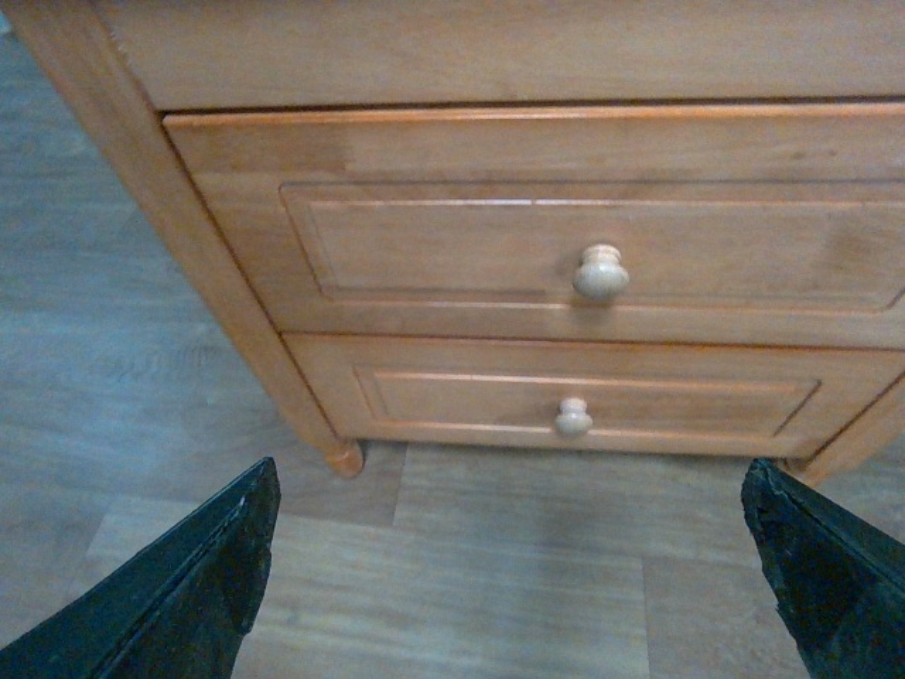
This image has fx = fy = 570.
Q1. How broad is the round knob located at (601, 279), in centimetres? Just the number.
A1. 2.2

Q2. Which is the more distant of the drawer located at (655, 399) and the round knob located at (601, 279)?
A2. drawer

